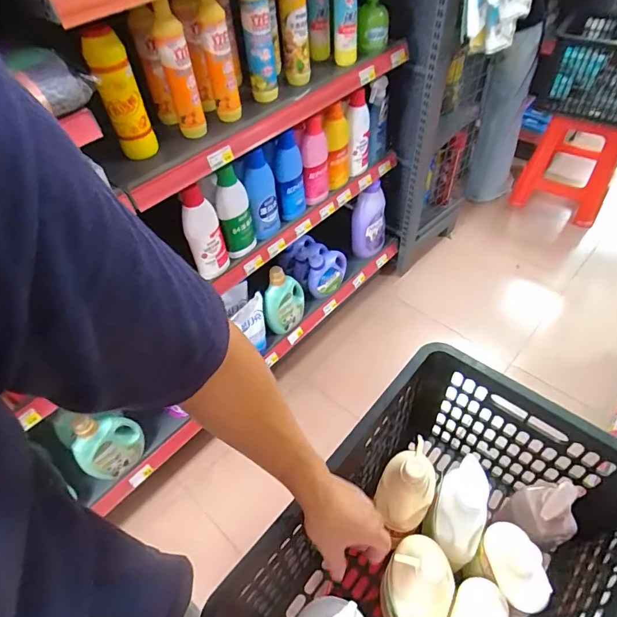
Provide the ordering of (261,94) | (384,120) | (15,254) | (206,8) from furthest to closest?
(384,120)
(261,94)
(206,8)
(15,254)

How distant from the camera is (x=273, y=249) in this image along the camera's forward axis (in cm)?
118.0

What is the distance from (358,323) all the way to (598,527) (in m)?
1.186

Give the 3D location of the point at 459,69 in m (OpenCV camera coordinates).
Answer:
(0.483, -0.765, 1.376)

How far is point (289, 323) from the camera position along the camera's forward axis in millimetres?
1396

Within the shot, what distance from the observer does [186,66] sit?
0.810 meters

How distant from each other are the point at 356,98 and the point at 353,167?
19.8cm

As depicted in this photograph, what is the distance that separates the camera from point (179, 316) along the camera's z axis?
250 mm

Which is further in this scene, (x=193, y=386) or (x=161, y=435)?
(x=161, y=435)

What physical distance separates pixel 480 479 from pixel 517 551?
3.41 inches

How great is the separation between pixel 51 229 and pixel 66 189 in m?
0.018

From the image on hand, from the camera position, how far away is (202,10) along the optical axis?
0.855 meters

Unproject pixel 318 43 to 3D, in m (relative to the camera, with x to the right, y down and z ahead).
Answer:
(0.028, -0.744, 1.205)

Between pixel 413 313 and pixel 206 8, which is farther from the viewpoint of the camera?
pixel 413 313

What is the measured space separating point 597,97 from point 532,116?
60.9 cm

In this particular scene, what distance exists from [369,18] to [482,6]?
1.157 feet

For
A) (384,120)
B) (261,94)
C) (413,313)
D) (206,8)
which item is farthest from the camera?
(413,313)

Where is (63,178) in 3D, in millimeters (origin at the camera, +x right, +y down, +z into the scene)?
(-100, -53, 175)

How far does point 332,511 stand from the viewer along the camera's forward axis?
43.9cm

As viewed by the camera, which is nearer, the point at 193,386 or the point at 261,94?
the point at 193,386

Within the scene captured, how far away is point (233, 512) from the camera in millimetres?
1257

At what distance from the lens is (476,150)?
1924 millimetres

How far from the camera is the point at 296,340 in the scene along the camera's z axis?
1.435 meters
